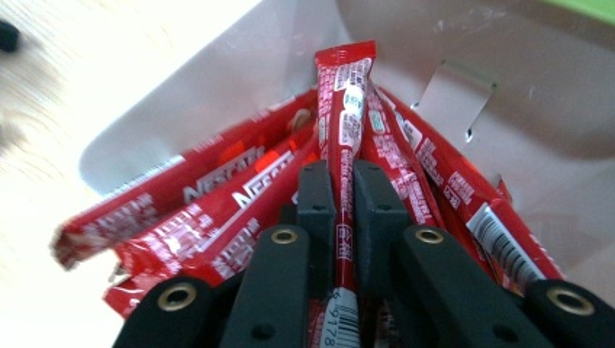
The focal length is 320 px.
> How far off is the white box at 240,71 from whoever took this picture? Report lengths in centimeters. Roughly is fine.
12 cm
> Which sits in front relative to the camera, pixel 505,137 or pixel 77,219?
pixel 77,219
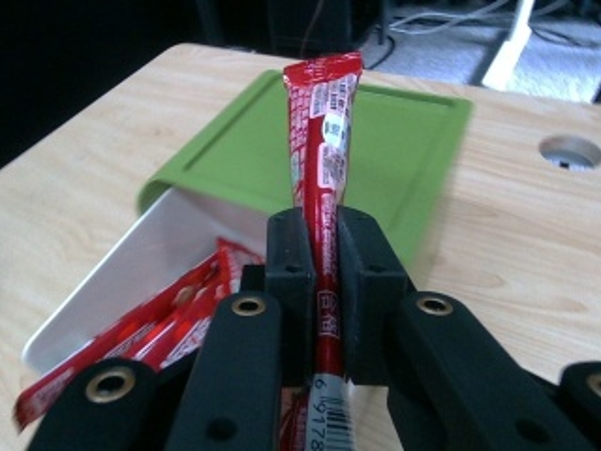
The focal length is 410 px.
> How far off is pixel 423,433 from whoever took this picture? Report lengths in centimeters. Roughly is fine.
7 cm
> Which sits in front relative to the camera, the red sachet at 323,141 or pixel 530,245?
the red sachet at 323,141
